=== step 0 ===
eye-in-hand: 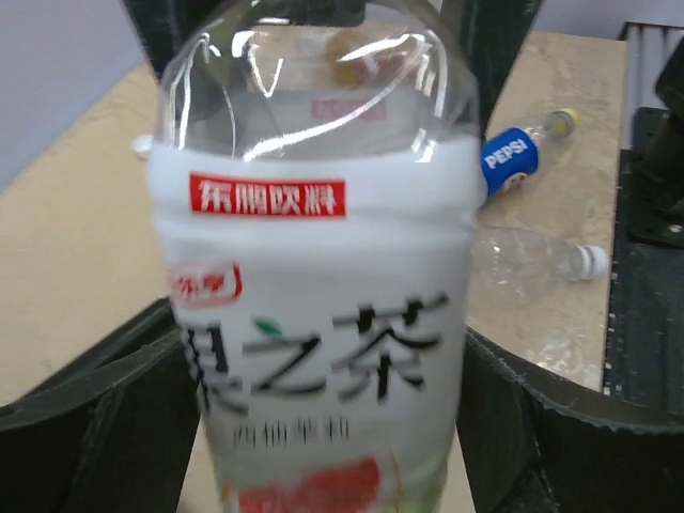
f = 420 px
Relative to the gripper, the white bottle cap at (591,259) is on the right.
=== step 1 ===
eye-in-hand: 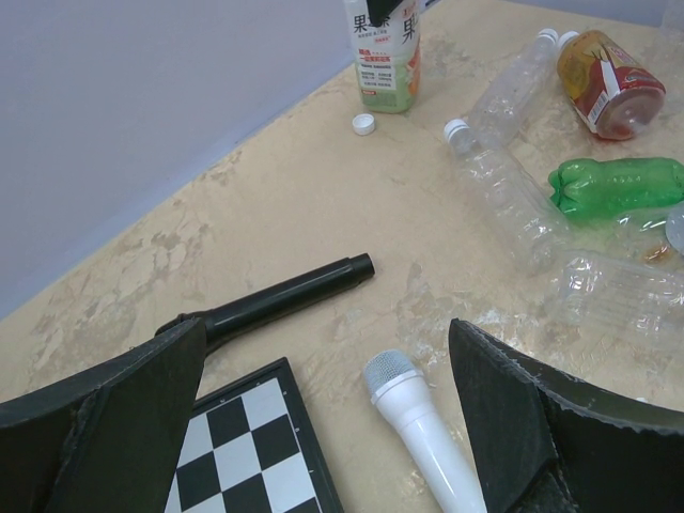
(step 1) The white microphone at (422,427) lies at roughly thirty-two centimetres from the camera.
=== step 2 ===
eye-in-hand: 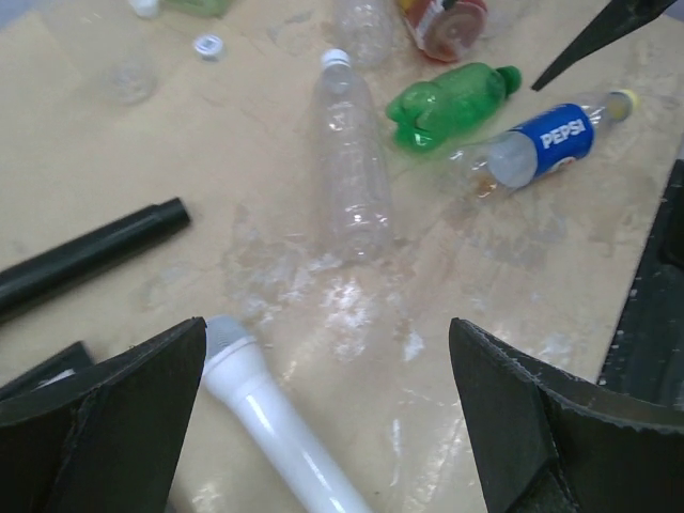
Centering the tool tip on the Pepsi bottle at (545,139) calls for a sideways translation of eighteen centimetres to the right.
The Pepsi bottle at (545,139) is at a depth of thirty-five centimetres.
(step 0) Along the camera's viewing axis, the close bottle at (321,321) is eight centimetres out.
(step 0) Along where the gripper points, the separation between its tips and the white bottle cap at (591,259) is sixteen centimetres.
